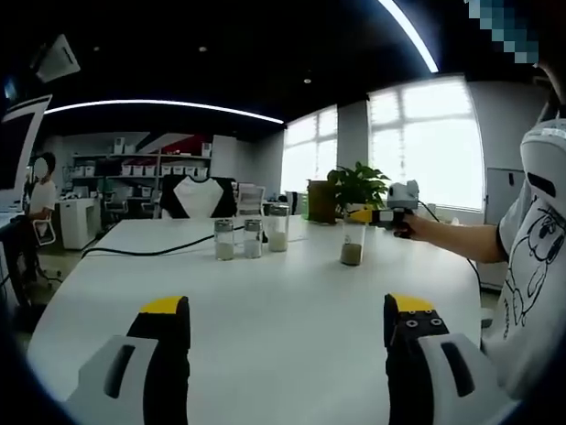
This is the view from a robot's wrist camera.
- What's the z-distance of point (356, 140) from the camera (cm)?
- approx. 278.9 centimeters
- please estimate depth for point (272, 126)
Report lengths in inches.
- approx. 192.5 inches
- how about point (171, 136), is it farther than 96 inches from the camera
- yes
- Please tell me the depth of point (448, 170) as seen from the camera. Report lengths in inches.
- approx. 65.9 inches
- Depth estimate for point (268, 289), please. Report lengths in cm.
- approx. 30.5 centimeters
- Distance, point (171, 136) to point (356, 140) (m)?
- approx. 4.676 meters
